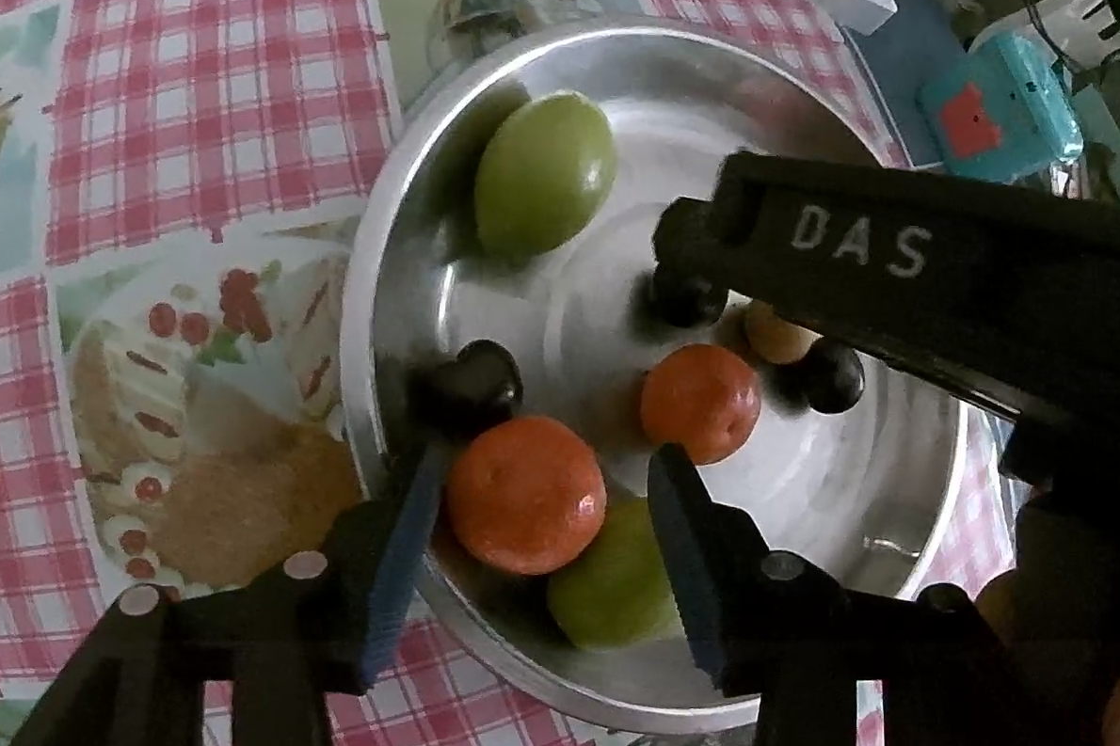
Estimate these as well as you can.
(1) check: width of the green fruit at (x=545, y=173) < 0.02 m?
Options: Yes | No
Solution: No
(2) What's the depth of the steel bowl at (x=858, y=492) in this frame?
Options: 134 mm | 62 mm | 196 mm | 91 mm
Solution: 196 mm
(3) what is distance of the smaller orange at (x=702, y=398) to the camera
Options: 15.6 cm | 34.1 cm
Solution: 15.6 cm
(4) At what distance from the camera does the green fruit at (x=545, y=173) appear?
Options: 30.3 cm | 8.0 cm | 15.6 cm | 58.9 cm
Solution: 15.6 cm
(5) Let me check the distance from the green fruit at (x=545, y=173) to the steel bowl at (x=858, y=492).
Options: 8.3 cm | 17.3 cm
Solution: 17.3 cm
